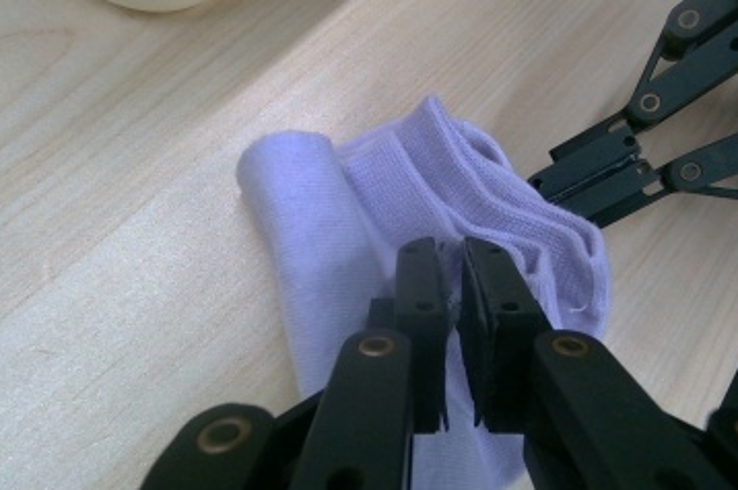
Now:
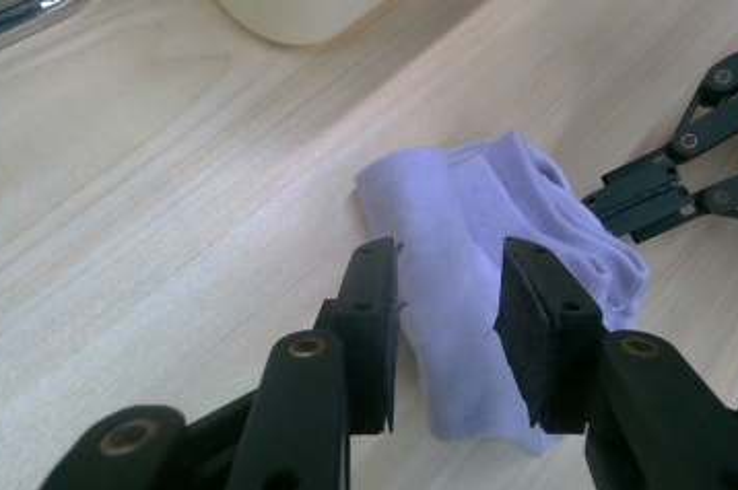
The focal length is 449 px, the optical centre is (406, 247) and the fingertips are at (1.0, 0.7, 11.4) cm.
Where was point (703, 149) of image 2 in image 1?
[668, 112]
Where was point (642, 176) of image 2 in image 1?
[595, 148]
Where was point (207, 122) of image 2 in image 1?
[44, 117]
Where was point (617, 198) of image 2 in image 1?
[567, 177]
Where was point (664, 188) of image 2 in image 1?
[622, 163]
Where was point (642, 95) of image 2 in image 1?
[600, 53]
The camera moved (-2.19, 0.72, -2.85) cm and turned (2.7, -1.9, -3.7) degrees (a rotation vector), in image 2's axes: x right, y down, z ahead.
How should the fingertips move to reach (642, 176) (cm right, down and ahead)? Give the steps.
Same point in image 1: (595, 148)
Lens distortion: small
Without the rotation = (595, 148) rotated by (-2.7, 1.9, 3.7) degrees = (616, 182)
Disparity in x = 616 - 642 = -26 px
Pixels from centre = 616 - 406 = 210 px
Depth = (focal length * move right - pixels from centre * move ahead) / disparity = (449 * (-2.19) - 210 * (-2.85)) / (-26) = (-983.31 - (-598.5)) / (-26) = -384.81 / (-26) = 14.8 cm
Right of the camera = (x - centre x) * depth / focal length = (642 - 406) * 14.8 / 449 = 7.8 cm
Down from the camera = (y - centre y) * depth / focal length = (176 - 247) * 14.8 / 449 = -2.3 cm
From the fingertips = (right, down, depth) - fingertips = (7.8, -2.3, 14.8) - (1.0, 0.7, 11.4) = (6.8, -3.0, 3.4) cm
Between the fingers? no
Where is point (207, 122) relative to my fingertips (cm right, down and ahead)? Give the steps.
Same point in image 1: (44, 117)
Lens distortion: small
Without the rotation = (44, 117) rotated by (-2.7, 1.9, 3.7) degrees = (81, 121)
Disparity in x = 81 - 207 = -126 px
Pixels from centre = 81 - 406 = -325 px
Depth = (focal length * move right - pixels from centre * move ahead) / disparity = (449 * (-2.19) - (-325) * (-2.85)) / (-126) = (-983.31 - 926.25) / (-126) = -1909.56 / (-126) = 15.2 cm
Right of the camera = (x - centre x) * depth / focal length = (207 - 406) * 15.2 / 449 = -6.7 cm
Down from the camera = (y - centre y) * depth / focal length = (122 - 247) * 15.2 / 449 = -4.2 cm
From the fingertips = (right, down, depth) - fingertips = (-6.7, -4.2, 15.2) - (1.0, 0.7, 11.4) = (-7.7, -4.9, 3.8) cm
Between the fingers? no
